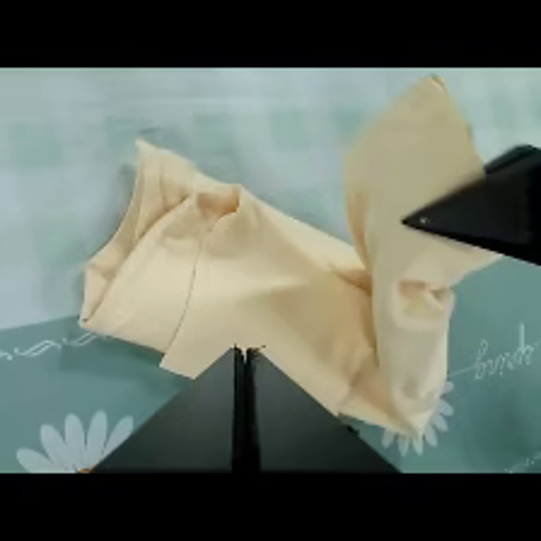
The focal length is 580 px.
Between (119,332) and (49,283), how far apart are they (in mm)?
63

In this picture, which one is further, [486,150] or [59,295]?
[486,150]

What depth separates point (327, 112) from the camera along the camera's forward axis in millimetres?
576

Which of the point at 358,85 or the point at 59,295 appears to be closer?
the point at 59,295

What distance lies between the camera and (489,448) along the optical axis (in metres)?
0.599

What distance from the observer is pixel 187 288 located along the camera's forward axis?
459 millimetres

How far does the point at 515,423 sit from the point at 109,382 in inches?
17.20

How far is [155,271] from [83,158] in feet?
0.351

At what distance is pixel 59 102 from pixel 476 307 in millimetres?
461

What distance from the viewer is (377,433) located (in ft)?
1.777

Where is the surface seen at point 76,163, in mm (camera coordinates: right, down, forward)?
(-138, -92, 455)

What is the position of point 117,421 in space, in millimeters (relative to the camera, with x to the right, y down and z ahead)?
(-102, 107, 437)

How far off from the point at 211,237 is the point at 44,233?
128 mm

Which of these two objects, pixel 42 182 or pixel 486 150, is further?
pixel 486 150

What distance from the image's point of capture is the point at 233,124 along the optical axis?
52.5 cm

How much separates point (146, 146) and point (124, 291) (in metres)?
0.127

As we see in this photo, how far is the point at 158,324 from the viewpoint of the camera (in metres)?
0.446

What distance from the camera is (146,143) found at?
0.484 m

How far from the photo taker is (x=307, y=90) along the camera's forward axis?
1.860 feet

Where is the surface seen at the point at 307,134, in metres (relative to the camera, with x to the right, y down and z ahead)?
(0.054, -0.141, 0.562)

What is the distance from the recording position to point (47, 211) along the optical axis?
44.0 cm
